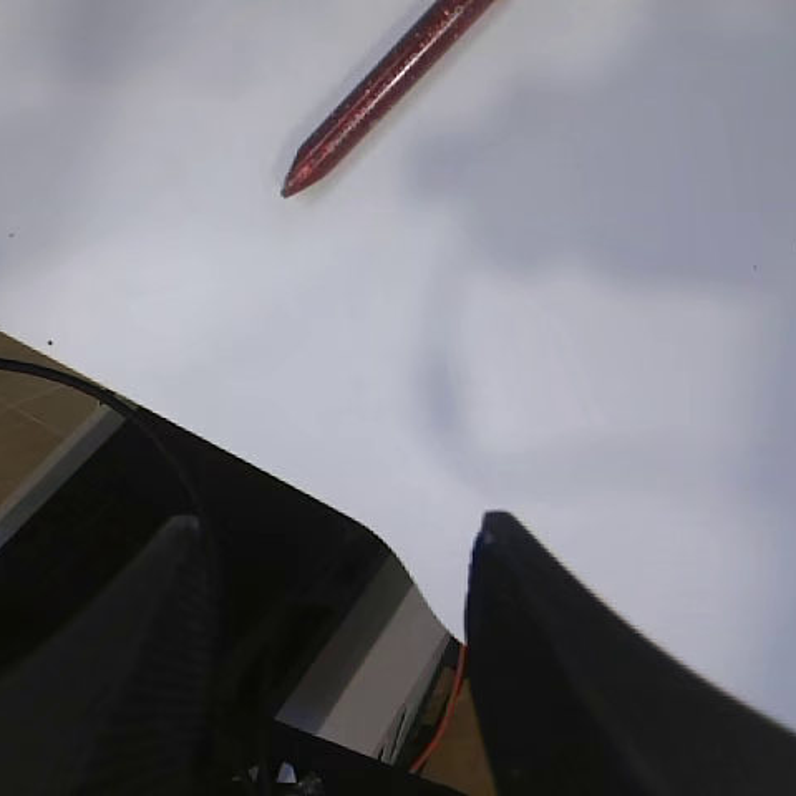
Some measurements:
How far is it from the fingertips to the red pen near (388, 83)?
208 millimeters
